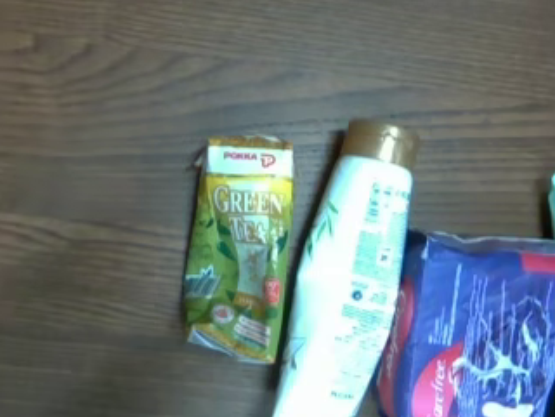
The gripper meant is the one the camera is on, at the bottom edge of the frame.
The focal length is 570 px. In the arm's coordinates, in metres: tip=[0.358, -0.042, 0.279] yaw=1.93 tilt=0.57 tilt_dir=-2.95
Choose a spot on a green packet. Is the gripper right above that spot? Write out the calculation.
Green packet: pixel (235, 275)
Where the gripper would land: (191, 297)
Offset right in the picture ≈ 0.026 m
Offset up in the picture ≈ 0.014 m
Picture right, in the arm's axes = (cos(yaw), sin(yaw)) = (cos(1.93), sin(1.93)) = (-0.352, 0.936)
Picture up, in the arm's axes = (-sin(yaw), cos(yaw)) = (-0.936, -0.352)
Move = offset right × picture right + offset up × picture up = 0.026 × (-0.352, 0.936) + 0.014 × (-0.936, -0.352) = (-0.022, 0.019) m
Goal = tip + move = (0.358, -0.042) + (-0.022, 0.019) = (0.336, -0.023) m
Distance to move = √((-0.022)² + 0.019²) = 0.029 m
Lined up (within 0.02 m)? 0.029 ≥ 0.02, so no
